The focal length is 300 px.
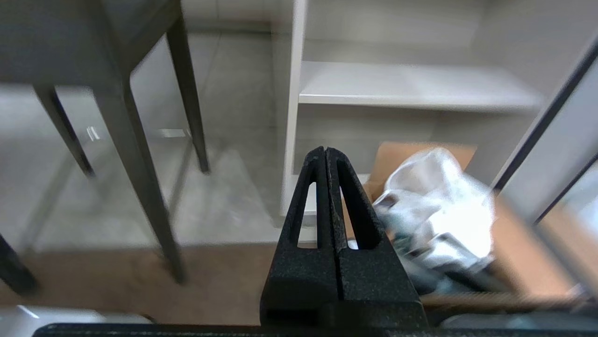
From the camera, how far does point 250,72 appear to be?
1722mm

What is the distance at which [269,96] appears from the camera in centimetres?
153.0

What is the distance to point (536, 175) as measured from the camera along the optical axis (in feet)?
2.35

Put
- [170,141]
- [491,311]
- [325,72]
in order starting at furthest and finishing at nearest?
[170,141] → [325,72] → [491,311]

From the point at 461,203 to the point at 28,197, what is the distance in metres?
1.22

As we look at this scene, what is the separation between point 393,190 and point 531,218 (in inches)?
13.87

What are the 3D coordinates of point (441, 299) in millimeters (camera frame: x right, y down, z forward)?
(207, 190, 438)

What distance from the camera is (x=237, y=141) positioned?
4.067ft

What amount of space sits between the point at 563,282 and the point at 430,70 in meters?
0.53

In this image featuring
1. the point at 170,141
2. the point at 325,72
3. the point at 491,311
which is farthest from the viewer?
the point at 170,141

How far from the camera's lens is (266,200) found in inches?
39.75

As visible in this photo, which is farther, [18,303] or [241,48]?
[241,48]

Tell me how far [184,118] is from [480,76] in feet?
3.69

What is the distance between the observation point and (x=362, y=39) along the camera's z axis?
0.87 meters

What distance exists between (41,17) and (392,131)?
0.99 meters

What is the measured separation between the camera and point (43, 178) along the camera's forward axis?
1.00 meters

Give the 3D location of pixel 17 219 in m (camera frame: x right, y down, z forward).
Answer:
(-0.823, 0.146, 0.876)

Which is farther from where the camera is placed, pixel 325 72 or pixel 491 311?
pixel 325 72

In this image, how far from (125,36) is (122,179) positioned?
73.3 cm

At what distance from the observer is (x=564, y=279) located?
0.61 m

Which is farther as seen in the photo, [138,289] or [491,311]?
[138,289]

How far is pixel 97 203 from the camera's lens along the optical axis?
3.097ft

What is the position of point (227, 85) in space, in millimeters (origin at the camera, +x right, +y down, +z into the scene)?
(-383, -439, 1592)
